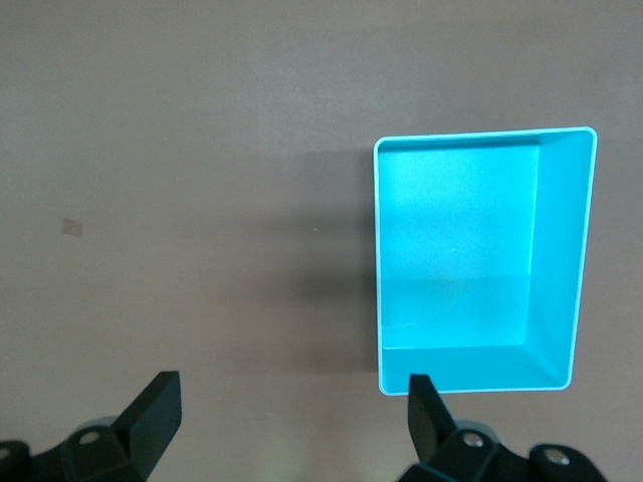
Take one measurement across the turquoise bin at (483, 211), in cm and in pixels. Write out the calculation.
True size: about 25.1 cm
Opposite edges: (377, 263), (583, 258)
Apparent size = sqrt((583 - 377)^2 + (263 - 258)^2) = 206 px
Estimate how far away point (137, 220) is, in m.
0.554
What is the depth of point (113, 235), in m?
0.561
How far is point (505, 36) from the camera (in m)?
0.487
